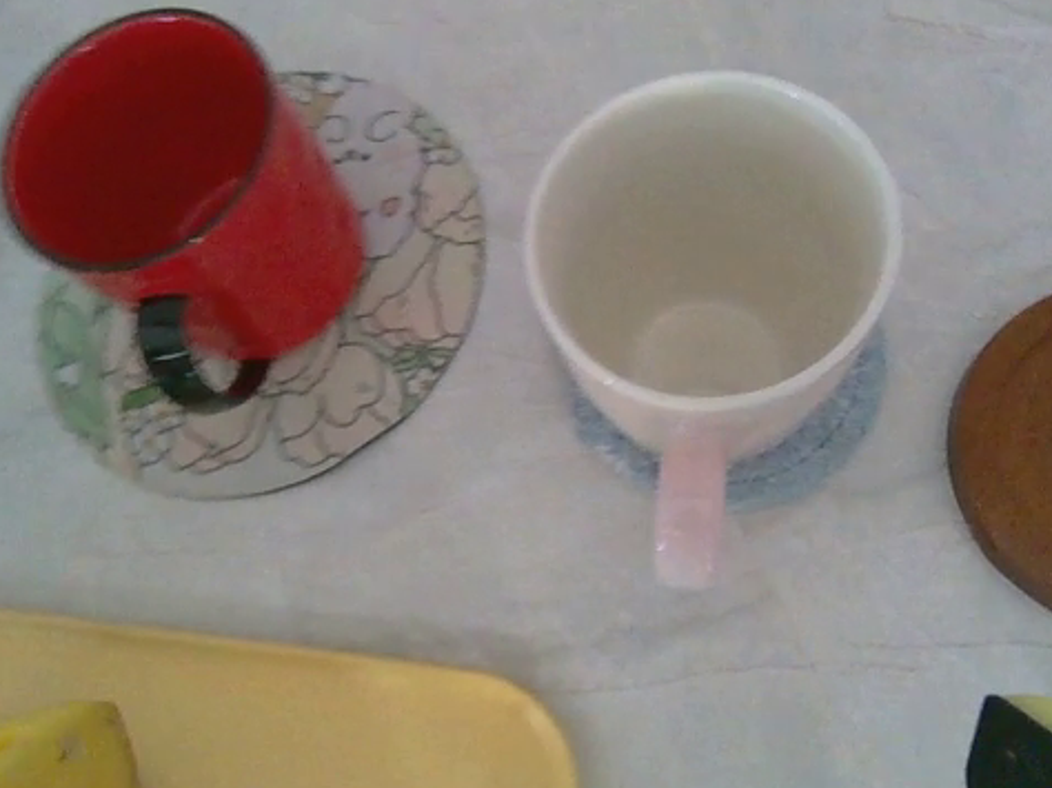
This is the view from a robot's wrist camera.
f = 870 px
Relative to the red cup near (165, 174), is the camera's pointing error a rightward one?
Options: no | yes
yes
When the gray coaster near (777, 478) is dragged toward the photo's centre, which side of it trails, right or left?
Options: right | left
right
